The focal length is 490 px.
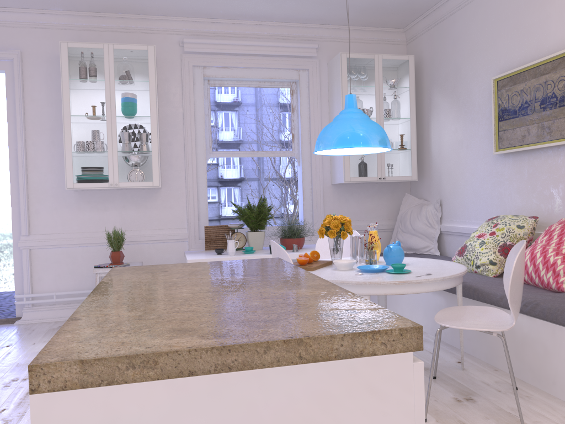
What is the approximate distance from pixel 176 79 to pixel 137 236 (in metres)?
1.62

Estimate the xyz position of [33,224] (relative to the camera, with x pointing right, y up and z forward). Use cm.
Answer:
(-237, -12, 465)

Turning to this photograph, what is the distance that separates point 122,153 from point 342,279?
2647 mm

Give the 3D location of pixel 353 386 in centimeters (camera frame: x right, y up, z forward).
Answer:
(12, -30, 85)

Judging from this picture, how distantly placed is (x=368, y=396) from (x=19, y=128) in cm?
469

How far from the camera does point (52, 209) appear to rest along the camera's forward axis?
4.69m

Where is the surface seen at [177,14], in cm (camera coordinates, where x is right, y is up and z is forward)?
(-102, 193, 479)

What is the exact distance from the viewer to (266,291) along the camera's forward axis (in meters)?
1.26

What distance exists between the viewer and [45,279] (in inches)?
184

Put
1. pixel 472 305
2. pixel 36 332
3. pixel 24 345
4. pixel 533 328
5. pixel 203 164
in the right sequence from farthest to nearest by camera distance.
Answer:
pixel 203 164 > pixel 36 332 > pixel 24 345 > pixel 472 305 > pixel 533 328

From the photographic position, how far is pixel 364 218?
17.8ft

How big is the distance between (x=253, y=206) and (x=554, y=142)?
2.54m

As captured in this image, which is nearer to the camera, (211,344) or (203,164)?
(211,344)

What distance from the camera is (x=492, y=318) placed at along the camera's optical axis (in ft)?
8.38

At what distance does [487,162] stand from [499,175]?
20 cm

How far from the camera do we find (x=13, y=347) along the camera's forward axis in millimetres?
3813

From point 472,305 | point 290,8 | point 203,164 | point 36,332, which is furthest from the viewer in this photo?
point 203,164

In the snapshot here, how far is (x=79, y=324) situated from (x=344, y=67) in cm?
441

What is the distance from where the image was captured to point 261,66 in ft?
16.8

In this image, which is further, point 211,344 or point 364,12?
point 364,12

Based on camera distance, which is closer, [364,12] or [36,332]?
[36,332]

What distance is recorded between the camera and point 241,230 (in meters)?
5.15

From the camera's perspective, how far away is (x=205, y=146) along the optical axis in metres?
5.05
